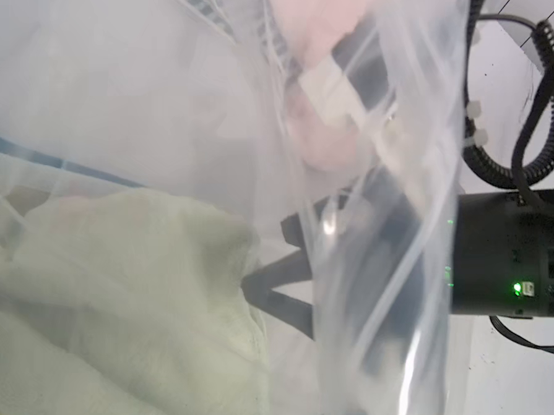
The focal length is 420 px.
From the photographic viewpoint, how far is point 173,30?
1.360 feet

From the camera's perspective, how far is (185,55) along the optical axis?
0.408 m

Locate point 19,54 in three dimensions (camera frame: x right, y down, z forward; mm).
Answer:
(-217, -124, 379)

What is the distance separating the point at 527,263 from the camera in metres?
0.163

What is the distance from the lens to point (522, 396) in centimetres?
37.5

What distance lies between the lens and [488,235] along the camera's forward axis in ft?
0.561

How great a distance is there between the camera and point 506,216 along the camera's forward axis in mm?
172

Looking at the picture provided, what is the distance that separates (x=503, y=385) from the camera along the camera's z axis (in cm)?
37.5

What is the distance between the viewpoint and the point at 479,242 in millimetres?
172

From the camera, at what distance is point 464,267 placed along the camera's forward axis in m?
0.175
